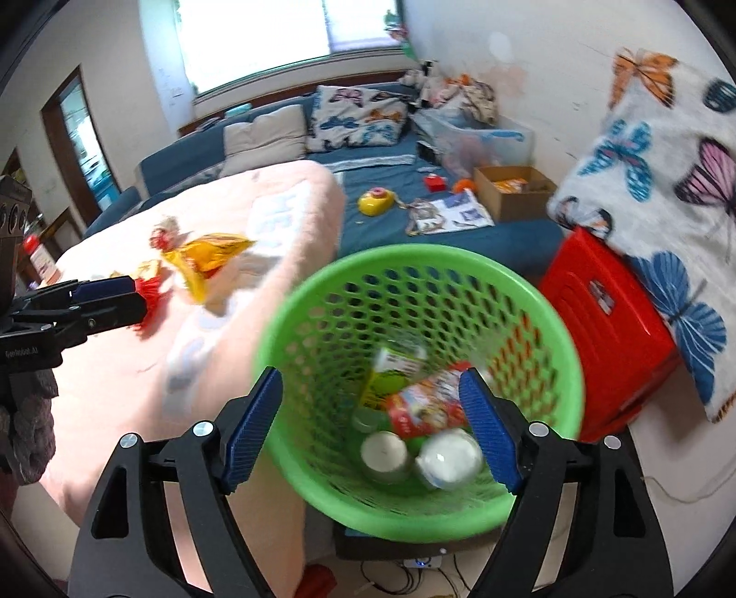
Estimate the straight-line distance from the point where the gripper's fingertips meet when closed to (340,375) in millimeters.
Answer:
224

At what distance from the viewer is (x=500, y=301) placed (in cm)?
27.4

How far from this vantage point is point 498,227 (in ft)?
2.574

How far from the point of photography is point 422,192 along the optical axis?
0.985 m

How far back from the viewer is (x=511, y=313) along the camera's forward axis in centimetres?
26.8

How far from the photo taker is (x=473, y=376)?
105mm

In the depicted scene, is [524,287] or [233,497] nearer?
[233,497]

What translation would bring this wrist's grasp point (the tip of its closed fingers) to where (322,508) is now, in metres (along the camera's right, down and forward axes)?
(-0.031, 0.092, 0.006)

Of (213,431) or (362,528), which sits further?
(362,528)

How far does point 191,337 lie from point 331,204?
30.7 centimetres

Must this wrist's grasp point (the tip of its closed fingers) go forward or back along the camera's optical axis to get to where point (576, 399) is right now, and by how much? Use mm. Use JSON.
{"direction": "forward", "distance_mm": 34}

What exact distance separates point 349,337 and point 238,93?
271.1cm

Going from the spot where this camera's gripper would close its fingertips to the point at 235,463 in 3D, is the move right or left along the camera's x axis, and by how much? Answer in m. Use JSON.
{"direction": "left", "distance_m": 0.039}

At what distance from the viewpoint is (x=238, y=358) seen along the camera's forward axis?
0.223m

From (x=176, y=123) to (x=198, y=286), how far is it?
2.489 meters

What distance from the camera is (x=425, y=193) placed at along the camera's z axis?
3.201 ft

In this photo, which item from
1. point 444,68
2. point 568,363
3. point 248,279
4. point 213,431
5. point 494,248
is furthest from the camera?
point 444,68

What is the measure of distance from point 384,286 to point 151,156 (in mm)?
2397

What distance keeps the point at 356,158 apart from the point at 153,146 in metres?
1.837

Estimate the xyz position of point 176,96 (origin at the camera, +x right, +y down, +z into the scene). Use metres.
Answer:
(-1.685, -1.736, 1.550)

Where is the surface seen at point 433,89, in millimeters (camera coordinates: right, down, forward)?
(372, -1226, 1321)

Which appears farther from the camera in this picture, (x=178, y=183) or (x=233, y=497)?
(x=178, y=183)

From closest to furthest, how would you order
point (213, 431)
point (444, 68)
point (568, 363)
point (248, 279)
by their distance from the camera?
point (213, 431) → point (568, 363) → point (248, 279) → point (444, 68)

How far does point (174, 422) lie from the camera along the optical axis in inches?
7.12

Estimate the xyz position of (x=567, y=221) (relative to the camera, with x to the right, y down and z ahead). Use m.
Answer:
(0.384, -0.148, 0.443)

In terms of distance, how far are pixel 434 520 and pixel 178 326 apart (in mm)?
298

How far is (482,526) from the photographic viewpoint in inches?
4.62
